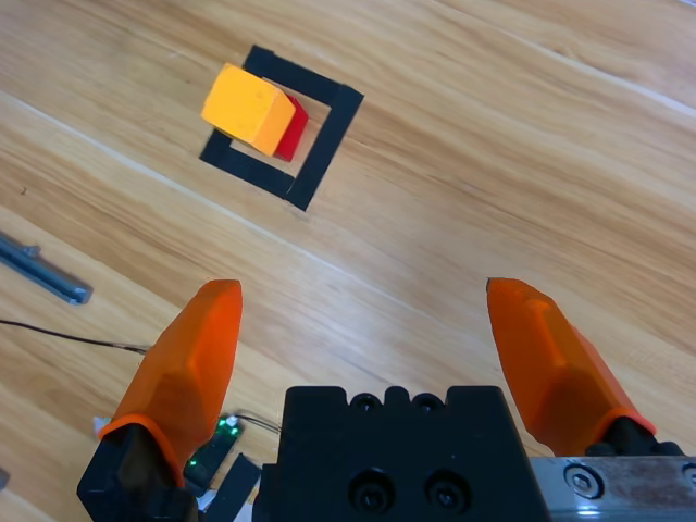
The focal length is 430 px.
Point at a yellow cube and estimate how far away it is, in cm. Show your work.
Location: (245, 106)
Endpoints: (212, 90), (286, 128)
Size in pixels = √((286 - 212)² + (128 - 90)²) = 83 px
Real size ≈ 5.3 cm
Depth = focal length · real size / size in pixels = 430 · 5.3 / 83 = 27.5 cm
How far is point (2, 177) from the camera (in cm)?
37.9
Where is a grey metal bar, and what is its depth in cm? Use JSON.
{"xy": [20, 258], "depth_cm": 36.2}
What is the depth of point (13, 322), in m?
0.378
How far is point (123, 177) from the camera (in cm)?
36.3
